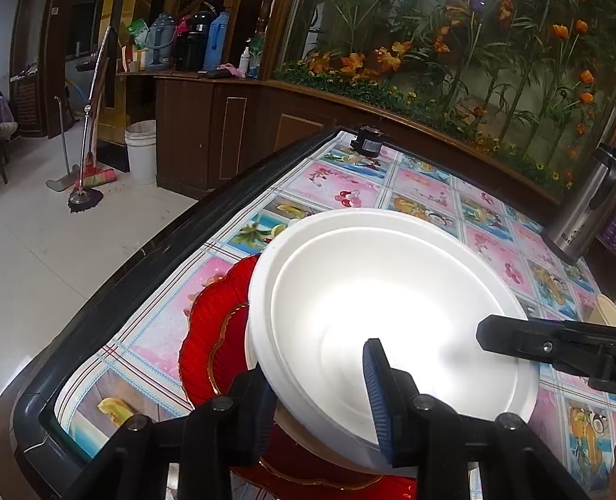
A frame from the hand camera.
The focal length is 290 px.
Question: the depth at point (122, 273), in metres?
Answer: about 0.239 metres

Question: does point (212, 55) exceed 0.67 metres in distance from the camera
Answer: yes

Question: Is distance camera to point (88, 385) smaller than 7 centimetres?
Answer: no

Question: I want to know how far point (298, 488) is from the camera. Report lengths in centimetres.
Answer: about 11.1 centimetres

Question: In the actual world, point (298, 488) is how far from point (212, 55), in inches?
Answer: about 68.8 inches

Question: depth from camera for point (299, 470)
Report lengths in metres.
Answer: about 0.124 metres

